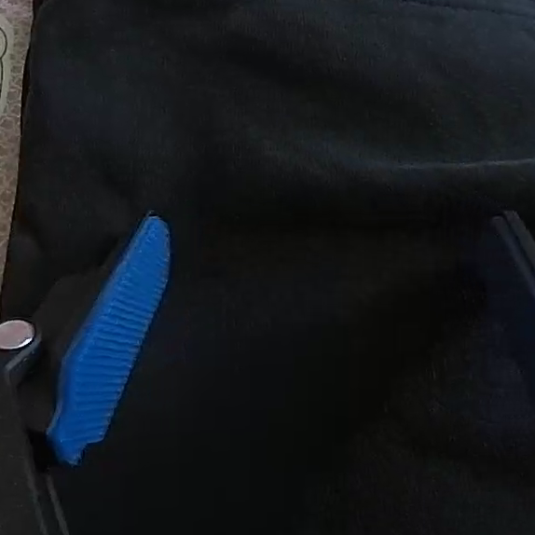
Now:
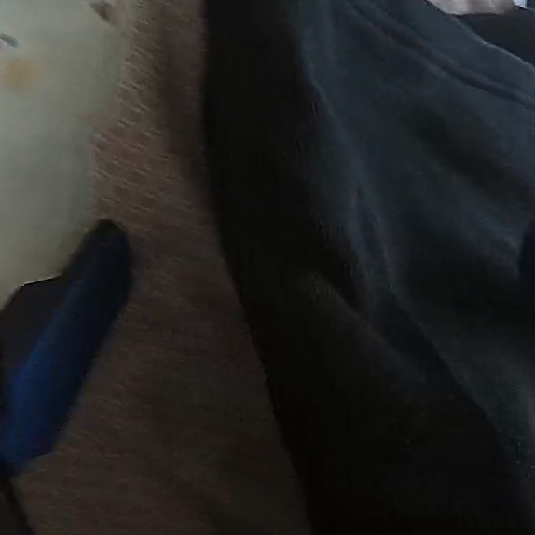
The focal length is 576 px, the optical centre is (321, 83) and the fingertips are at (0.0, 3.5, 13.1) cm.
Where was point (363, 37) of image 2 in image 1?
out of view
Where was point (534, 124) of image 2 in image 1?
[400, 13]
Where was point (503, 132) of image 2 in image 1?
[349, 32]
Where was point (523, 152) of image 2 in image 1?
[376, 46]
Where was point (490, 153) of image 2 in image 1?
[328, 59]
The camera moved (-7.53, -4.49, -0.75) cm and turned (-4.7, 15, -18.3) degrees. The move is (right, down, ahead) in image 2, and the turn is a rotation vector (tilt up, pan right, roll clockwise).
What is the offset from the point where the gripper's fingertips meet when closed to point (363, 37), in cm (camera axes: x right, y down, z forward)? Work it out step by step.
In image 1: out of view, so can't triangulate
Depth by eye ≈ 13.7 cm
Right of the camera = (x - centre x) * depth / focal length = (363 - 321) * 13.7 / 576 = 1.0 cm
Down from the camera = (y - centre y) * depth / focal length = (37 - 83) * 13.7 / 576 = -1.1 cm
From the fingertips = (right, down, depth) - fingertips = (1.0, -1.1, 13.7) - (0.0, 3.5, 13.1) = (1.0, -4.6, 0.6) cm
Would closing now pinch that exact spot? no
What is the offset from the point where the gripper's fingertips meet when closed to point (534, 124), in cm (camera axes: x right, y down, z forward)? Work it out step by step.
In image 1: (400, 13)
Lens distortion: large, but it has little effect on this depth
With the camera's turn undone = (400, 13) rotated by (4.7, -15, 18.3) degrees = (277, -30)
Shift in x = 277 - 534 = -257 px
Pixels from centre = 277 - 321 = -44 px
Depth = (focal length * move right - pixels from centre * move ahead) / shift = (576 * (-7.53) - (-44) * (-0.75)) / (-257) = (-4337.28 - 33) / (-257) = -4370.28 / (-257) = 17.0 cm
Right of the camera ≈ 6.6 cm
Down from the camera ≈ 1.3 cm
From the fingertips = (right, down, depth) - fingertips = (6.6, 1.3, 17.0) - (0.0, 3.5, 13.1) = (6.6, -2.2, 3.9) cm
Would closing now pinch that exact spot? no
